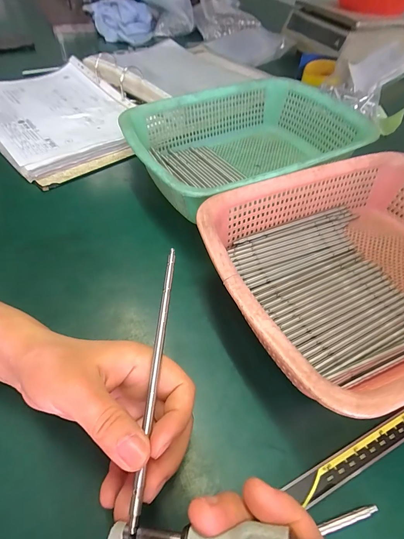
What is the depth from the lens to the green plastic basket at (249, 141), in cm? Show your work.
Edges: (159, 189), (351, 107)
Real size across the line of sight ≈ 29.1 cm
Apparent size = sqrt((351 - 159)^2 + (189 - 107)^2) = 209 px
Focal length ≈ 290 px
Depth = focal length * real size / apparent size = 290 * 29.1 / 209 = 40.4 cm
